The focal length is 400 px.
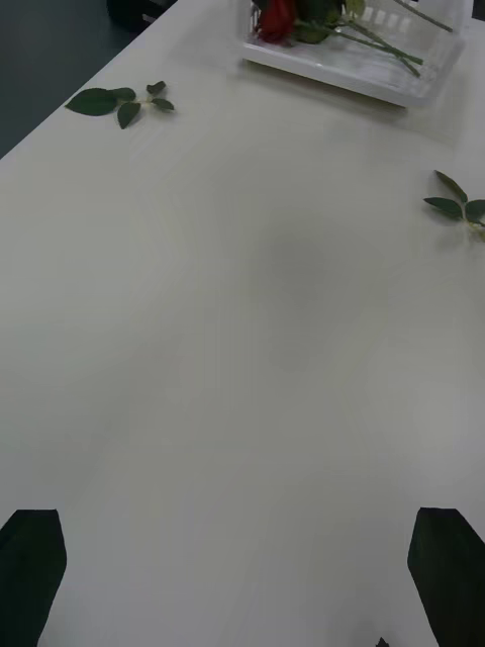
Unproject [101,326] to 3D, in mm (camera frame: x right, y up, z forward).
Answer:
(-147, -2, 420)

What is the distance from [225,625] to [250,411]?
0.565 feet

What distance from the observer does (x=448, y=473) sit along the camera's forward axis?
1.244 ft

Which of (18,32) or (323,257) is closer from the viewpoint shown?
(323,257)

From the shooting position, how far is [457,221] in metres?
0.55

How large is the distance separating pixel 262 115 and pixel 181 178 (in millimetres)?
194

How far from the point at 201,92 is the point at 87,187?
27.0 centimetres

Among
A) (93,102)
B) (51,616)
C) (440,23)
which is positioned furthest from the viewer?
(440,23)

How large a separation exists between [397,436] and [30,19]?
2698 mm

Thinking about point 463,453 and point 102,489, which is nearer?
point 102,489

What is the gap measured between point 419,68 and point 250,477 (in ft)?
2.57

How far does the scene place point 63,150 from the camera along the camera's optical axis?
0.54m

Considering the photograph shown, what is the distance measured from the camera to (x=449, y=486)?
1.226ft

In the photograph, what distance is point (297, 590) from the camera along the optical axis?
321 mm

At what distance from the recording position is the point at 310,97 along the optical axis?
0.66m

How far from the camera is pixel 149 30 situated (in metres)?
0.71

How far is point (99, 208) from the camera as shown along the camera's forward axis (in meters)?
0.50

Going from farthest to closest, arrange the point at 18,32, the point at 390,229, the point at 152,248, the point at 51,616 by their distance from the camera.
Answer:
the point at 18,32 > the point at 390,229 > the point at 152,248 > the point at 51,616

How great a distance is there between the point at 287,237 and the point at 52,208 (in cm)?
29.7

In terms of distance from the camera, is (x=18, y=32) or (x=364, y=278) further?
(x=18, y=32)

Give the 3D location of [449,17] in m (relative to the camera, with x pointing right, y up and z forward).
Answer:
(0.354, 0.520, 0.665)

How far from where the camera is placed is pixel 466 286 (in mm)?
494

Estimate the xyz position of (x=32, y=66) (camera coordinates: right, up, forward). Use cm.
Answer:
(-99.4, 123.7, 187.8)
